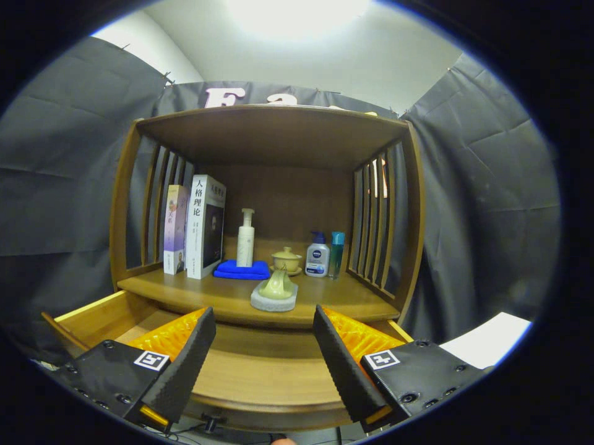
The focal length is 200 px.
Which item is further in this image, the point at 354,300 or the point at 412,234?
the point at 354,300

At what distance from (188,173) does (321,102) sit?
1.17m

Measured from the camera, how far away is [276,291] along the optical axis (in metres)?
0.30

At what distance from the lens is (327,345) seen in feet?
0.34

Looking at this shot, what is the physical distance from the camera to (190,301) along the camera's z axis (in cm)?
27.7

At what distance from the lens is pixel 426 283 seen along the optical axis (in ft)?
2.78

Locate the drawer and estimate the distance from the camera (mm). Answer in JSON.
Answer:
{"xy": [263, 377], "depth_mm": 224}

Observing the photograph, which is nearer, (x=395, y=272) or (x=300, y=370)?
(x=300, y=370)

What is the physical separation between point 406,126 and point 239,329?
59.4cm

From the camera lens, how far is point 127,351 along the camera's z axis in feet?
0.15

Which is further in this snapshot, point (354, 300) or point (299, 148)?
point (299, 148)

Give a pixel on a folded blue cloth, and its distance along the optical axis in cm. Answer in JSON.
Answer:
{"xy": [241, 270], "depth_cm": 45.7}

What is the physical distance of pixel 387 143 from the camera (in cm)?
39.3

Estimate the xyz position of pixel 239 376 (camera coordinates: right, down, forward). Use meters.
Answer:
(-0.078, 0.276, 0.215)

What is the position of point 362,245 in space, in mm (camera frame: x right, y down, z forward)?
(181, 69, 536)

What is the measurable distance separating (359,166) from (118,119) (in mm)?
1186

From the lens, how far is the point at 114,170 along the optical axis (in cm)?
63.8

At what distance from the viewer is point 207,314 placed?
12.2 cm

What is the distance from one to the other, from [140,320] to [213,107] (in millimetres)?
524
